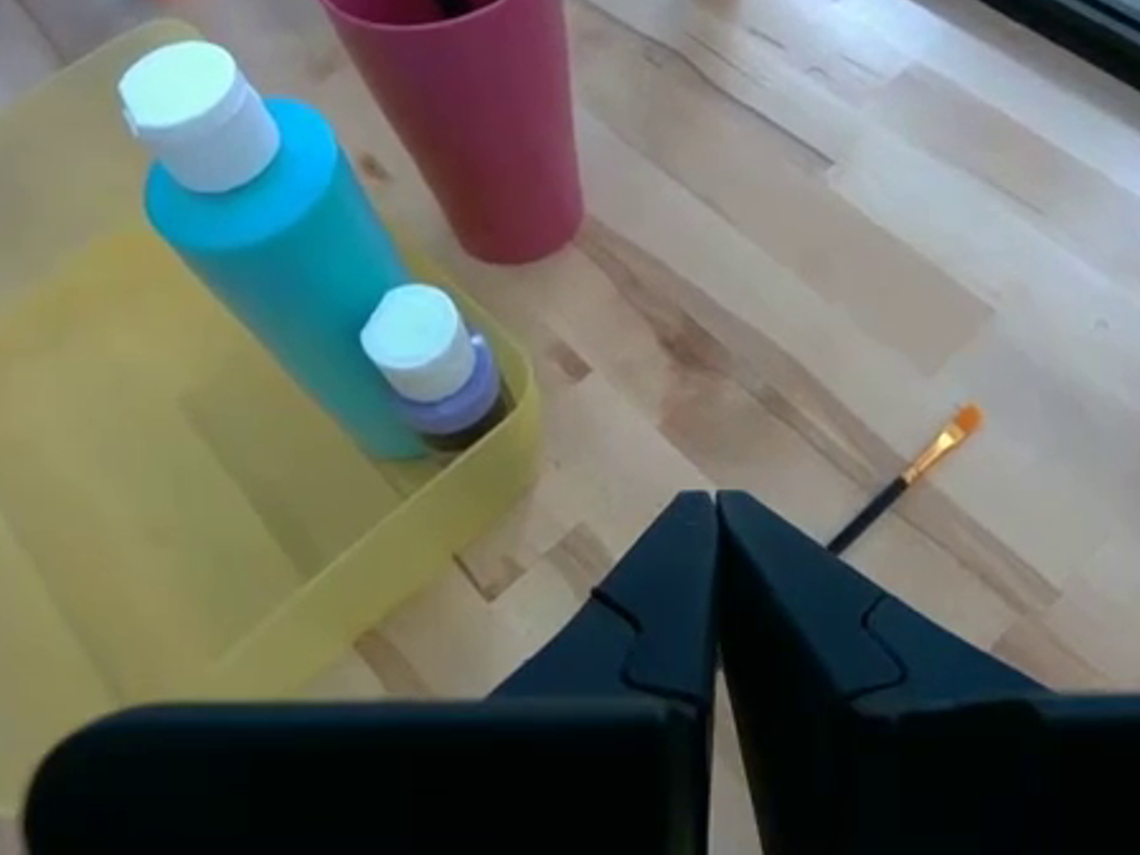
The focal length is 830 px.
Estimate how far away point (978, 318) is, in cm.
32.4
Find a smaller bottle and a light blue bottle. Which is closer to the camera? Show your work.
Smaller bottle: at (432, 366), depth ≈ 22.0 cm
Light blue bottle: at (290, 221), depth ≈ 19.4 cm
Compare the depths: 19.4 < 22.0
Closer: light blue bottle
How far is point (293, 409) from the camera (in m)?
0.33
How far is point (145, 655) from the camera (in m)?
0.29
